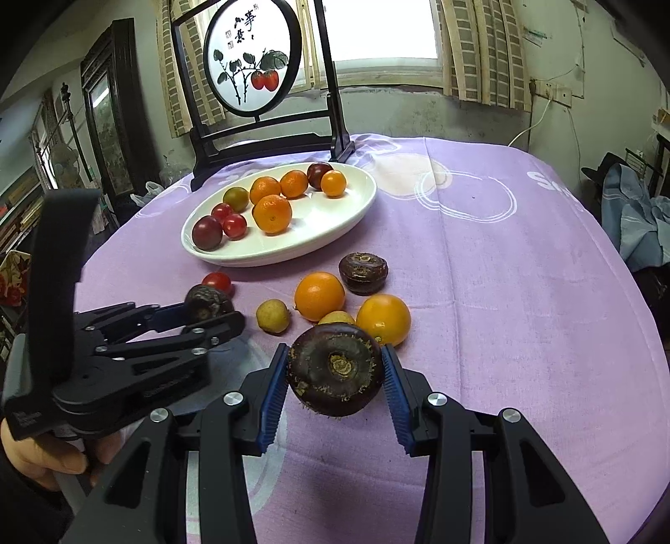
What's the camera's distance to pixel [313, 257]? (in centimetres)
26.2cm
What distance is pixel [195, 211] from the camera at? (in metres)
0.324m
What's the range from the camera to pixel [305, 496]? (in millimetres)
111mm
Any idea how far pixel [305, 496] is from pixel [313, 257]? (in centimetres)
21.3cm
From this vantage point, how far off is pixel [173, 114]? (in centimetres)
84.5cm
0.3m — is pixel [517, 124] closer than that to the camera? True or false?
False
